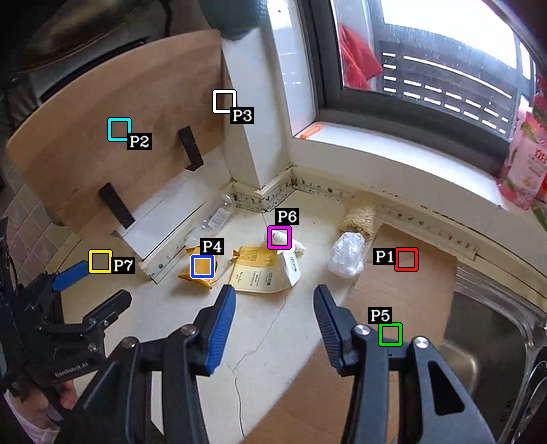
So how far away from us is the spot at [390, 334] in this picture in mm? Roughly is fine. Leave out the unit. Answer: 224
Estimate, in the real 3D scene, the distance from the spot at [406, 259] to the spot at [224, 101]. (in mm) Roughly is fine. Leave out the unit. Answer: 396
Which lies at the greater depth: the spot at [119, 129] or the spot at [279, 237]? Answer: spot at [279, 237]
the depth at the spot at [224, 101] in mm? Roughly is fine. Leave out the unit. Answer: 290
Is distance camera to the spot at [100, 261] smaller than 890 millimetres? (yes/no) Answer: yes
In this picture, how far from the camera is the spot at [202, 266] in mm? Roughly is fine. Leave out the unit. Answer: 329
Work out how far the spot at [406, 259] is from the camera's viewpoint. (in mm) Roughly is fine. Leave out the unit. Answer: 290
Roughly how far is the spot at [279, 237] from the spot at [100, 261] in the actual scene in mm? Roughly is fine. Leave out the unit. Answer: 506
